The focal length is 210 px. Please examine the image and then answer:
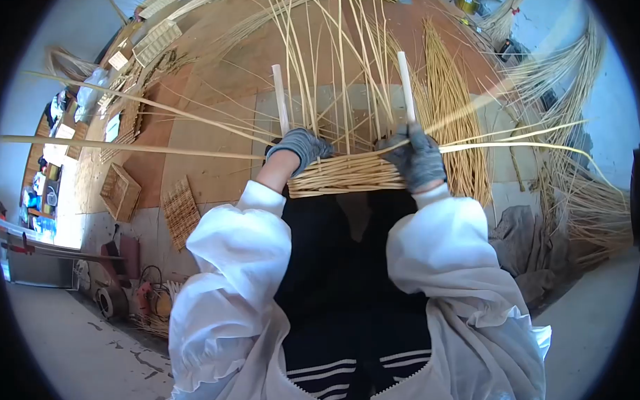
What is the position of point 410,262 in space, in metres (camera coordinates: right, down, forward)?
(0.141, 0.099, 0.303)

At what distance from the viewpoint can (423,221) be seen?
10.92 inches

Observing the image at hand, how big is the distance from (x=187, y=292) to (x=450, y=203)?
36.1cm

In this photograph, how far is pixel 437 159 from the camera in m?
0.280

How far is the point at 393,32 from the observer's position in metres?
1.183

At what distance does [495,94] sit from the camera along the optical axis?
99.9cm

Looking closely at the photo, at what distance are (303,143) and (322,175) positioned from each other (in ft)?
0.298

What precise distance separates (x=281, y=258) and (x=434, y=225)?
0.216 metres

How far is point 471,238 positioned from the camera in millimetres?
248

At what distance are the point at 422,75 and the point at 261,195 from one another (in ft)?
4.252

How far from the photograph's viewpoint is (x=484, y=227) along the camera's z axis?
26.9 cm

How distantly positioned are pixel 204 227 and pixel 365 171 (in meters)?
0.279

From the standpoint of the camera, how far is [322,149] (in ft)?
1.196

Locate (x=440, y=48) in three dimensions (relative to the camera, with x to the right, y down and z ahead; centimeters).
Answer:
(87.9, -110.5, 108.3)

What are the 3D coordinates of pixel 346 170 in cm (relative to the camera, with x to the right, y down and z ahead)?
(4.8, -5.2, 38.1)

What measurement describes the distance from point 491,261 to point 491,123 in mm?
1228

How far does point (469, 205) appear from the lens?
0.245 meters

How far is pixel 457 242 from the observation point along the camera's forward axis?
0.250m
